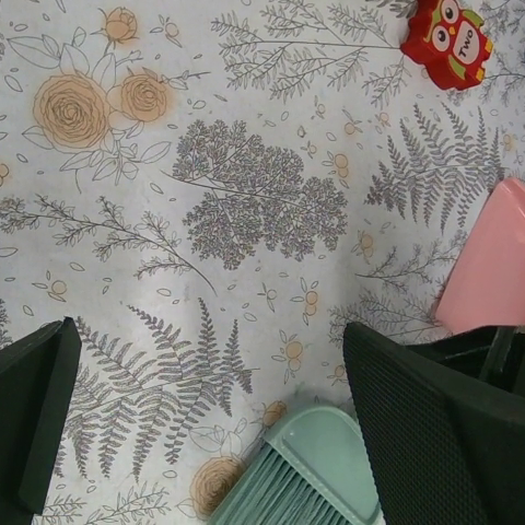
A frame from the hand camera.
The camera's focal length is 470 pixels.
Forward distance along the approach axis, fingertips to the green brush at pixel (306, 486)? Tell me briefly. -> 1 centimetre forward.
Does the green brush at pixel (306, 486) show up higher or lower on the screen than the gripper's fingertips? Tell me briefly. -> The green brush at pixel (306, 486) is lower in the 2D image.
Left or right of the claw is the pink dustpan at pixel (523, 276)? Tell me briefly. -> Confirmed: right.
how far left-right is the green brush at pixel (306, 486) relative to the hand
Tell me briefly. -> 7 centimetres right or so.
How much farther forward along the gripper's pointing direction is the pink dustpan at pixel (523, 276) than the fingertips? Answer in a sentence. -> The pink dustpan at pixel (523, 276) is 18 centimetres ahead.
